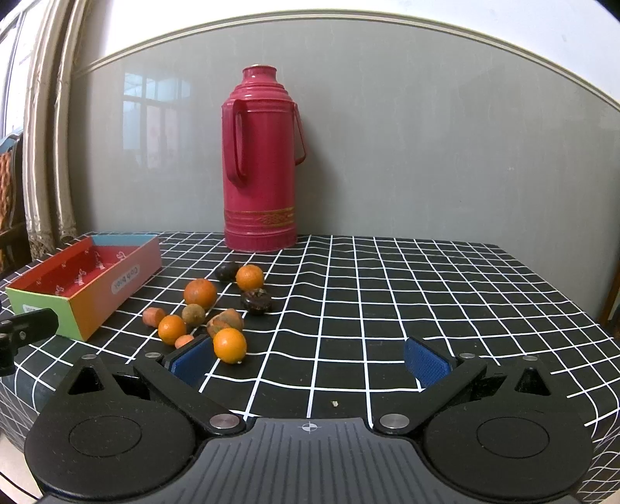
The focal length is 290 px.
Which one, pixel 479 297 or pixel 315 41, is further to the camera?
pixel 315 41

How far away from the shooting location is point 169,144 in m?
0.623

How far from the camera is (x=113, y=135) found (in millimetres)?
622

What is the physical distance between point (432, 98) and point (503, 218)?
338 mm

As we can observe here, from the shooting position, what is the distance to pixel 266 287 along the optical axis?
401 millimetres

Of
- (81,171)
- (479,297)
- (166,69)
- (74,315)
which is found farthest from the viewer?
(81,171)

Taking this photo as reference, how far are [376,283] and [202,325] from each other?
24.8 cm

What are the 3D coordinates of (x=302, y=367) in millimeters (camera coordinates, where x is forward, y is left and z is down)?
(252, 4, 91)

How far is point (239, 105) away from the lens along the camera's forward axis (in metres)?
0.418

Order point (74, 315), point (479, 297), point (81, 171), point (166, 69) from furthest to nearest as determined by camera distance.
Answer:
1. point (81, 171)
2. point (166, 69)
3. point (479, 297)
4. point (74, 315)

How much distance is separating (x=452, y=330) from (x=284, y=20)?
0.711 m

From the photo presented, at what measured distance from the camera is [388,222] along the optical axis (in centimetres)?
63.8

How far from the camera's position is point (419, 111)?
1.779 feet

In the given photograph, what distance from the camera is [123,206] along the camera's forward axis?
69.2 centimetres

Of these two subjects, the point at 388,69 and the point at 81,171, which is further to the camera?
the point at 81,171

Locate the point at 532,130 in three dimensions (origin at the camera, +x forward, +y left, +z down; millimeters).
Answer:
(506, -569, -348)

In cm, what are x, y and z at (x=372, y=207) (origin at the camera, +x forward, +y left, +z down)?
(63.1, -14.6, -13.4)

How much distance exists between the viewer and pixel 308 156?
0.606 meters

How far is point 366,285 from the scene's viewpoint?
0.408 metres

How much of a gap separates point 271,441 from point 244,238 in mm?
496

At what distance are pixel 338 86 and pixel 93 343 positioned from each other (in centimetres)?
64.2

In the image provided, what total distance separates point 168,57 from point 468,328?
857mm

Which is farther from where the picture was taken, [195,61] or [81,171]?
[81,171]
